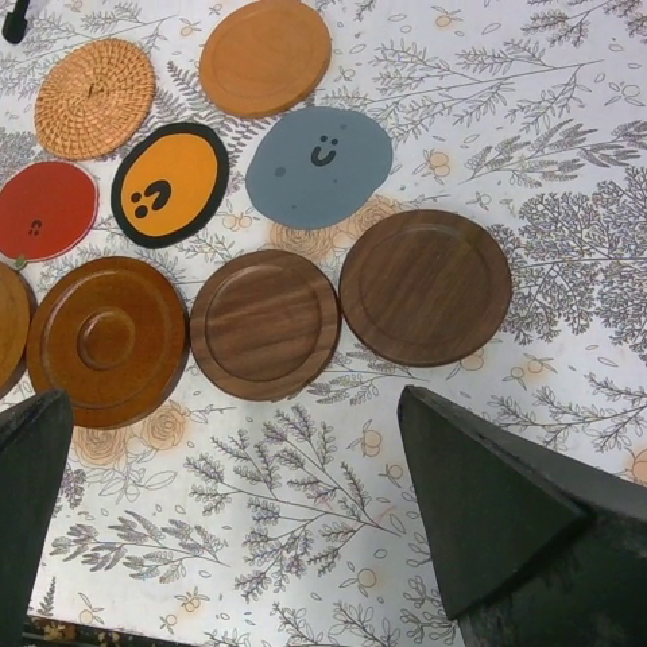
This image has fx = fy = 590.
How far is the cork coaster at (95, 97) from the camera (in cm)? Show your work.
True size: about 9.8 cm
Edges: (46, 147), (142, 52)
Apparent size = sqrt((142 - 46)^2 + (147 - 52)^2) = 135 px
Depth = focal length * true size / apparent size = 590 * 9.8 / 135 = 42.8 cm
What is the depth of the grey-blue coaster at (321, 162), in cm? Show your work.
True size: about 8.5 cm
Edges: (271, 217), (363, 115)
Apparent size = sqrt((363 - 271)^2 + (217 - 115)^2) = 137 px
Depth = focal length * true size / apparent size = 590 * 8.5 / 137 = 36.6 cm
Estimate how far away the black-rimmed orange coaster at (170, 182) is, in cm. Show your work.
True size: about 8.8 cm
Edges: (124, 232), (218, 137)
Apparent size = sqrt((218 - 124)^2 + (232 - 137)^2) = 134 px
Depth = focal length * true size / apparent size = 590 * 8.8 / 134 = 38.7 cm
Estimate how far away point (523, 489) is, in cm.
8.6
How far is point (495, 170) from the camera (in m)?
0.328
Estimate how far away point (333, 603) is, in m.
0.294
